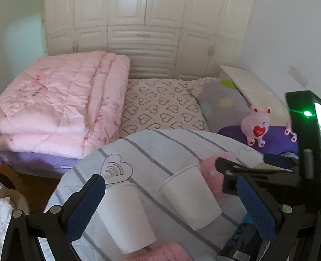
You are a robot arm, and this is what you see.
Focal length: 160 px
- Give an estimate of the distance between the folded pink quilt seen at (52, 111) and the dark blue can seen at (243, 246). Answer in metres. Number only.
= 0.796
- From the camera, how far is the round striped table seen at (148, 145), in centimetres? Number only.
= 32.6
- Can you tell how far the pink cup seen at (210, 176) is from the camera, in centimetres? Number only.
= 23.9
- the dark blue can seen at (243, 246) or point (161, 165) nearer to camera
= dark blue can seen at (243, 246)
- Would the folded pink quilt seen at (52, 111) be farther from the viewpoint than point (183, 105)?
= no
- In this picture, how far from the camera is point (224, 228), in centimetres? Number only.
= 21.3
